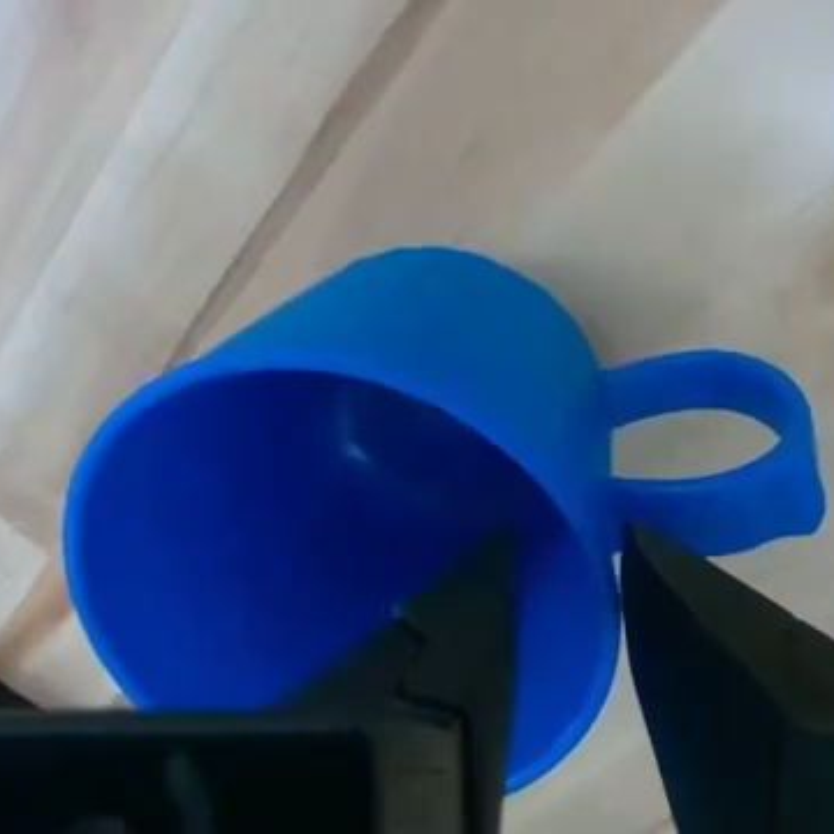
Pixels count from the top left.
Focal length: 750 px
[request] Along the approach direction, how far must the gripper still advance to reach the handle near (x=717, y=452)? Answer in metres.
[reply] Estimated 0.075 m.
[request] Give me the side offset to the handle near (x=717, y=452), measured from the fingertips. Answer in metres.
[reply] Close to 0.043 m to the right.
